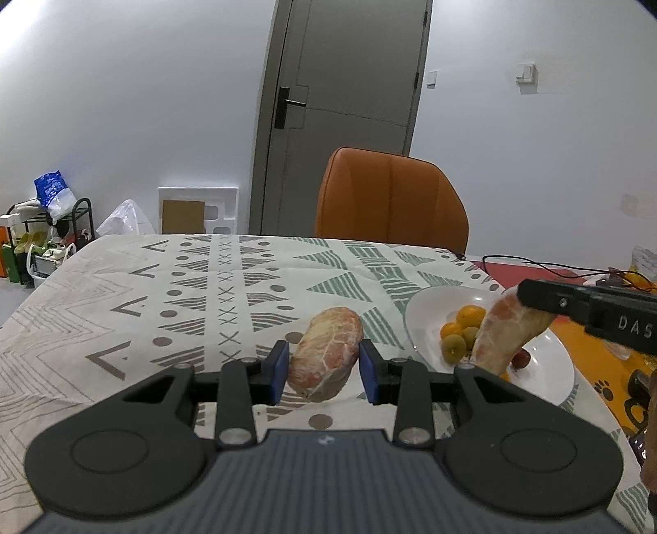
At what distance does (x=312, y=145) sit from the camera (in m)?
1.569

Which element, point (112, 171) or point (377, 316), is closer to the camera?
point (377, 316)

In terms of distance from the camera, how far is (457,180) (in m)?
1.299

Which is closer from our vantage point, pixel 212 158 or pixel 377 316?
pixel 377 316

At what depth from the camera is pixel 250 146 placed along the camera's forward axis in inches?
59.04

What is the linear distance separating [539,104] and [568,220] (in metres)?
0.434

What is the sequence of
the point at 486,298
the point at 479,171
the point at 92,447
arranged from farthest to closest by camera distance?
the point at 479,171 > the point at 486,298 > the point at 92,447

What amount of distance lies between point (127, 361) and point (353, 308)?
9.72 inches

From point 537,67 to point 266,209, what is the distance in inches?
59.71

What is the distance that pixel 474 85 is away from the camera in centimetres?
108.1

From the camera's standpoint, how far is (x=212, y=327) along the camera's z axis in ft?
0.910

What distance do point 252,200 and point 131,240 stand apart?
1.256 meters

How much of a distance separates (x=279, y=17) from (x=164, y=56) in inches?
25.30

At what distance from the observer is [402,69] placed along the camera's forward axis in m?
1.449

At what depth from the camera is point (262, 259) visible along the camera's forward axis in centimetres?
42.7

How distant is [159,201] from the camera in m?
1.476

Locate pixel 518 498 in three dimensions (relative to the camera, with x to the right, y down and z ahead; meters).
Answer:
(0.035, 0.040, 0.035)

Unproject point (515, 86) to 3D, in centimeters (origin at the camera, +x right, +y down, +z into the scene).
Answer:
(73.8, -73.3, 85.1)

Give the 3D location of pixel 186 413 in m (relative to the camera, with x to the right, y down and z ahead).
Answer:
(-0.039, 0.039, 0.074)

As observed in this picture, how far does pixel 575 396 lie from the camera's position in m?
0.242

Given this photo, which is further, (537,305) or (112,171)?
(112,171)

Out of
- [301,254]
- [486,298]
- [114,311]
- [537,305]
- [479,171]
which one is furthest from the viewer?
[479,171]

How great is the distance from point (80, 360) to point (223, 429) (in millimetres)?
242
